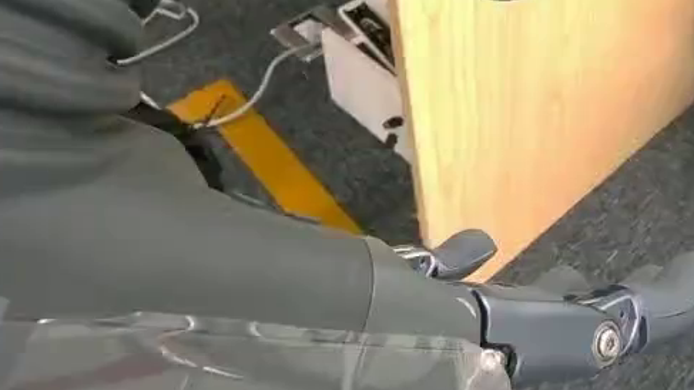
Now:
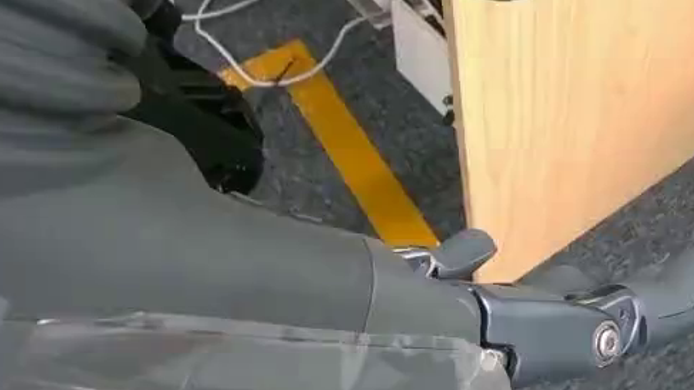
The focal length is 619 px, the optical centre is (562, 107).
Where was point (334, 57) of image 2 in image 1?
[264, 93]
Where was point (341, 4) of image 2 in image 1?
[265, 40]
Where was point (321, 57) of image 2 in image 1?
[251, 94]
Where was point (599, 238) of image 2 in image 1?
[549, 242]
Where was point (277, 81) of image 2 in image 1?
[206, 122]
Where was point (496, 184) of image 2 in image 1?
[448, 196]
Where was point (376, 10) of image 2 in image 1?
[304, 43]
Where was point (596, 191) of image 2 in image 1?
[542, 196]
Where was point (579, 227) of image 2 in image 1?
[529, 233]
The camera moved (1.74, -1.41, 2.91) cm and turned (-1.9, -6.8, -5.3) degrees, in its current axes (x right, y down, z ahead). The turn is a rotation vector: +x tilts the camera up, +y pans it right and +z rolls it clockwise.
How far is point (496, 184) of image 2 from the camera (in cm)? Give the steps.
Match in image 1: (448, 196)
Lens distortion: small
Without the rotation = (448, 196) rotated by (1.9, 6.8, 5.3) degrees = (516, 167)
Parallax in x = 516 - 496 = 20 px
Pixels from centre = 516 - 562 = -46 px
Depth = (focal length · move right - pixels from centre · move ahead) / parallax = (619 · 1.74 - (-46) · 2.91) / 20 = (1077.06 - (-133.86)) / 20 = 1210.92 / 20 = 60.5 cm
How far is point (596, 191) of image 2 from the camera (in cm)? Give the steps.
Match in image 1: (542, 196)
Lens distortion: small
Without the rotation = (542, 196) rotated by (1.9, 6.8, 5.3) degrees = (608, 177)
Parallax in y = 177 - 191 = -14 px
Pixels from centre = 177 - 107 = 70 px
Depth = (focal length · move down - pixels from centre · move ahead) / parallax = (619 · (-1.41) - 70 · 2.91) / (-14) = (-872.79 - 203.7) / (-14) = -1076.49 / (-14) = 76.9 cm
